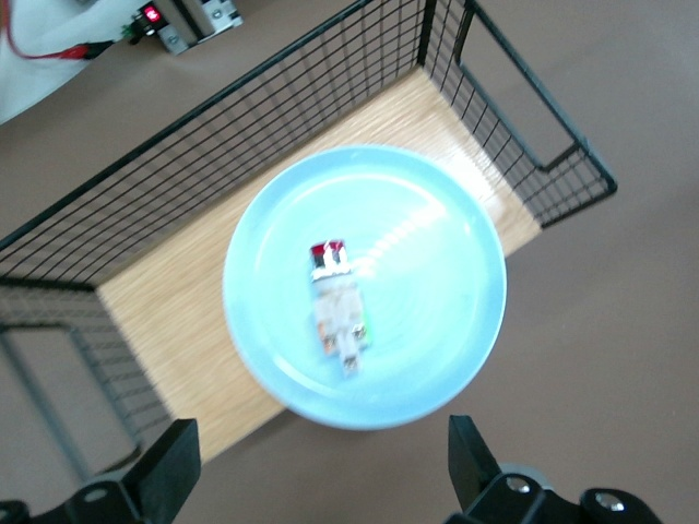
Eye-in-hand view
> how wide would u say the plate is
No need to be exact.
About 7 inches
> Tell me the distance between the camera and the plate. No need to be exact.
About 12 inches
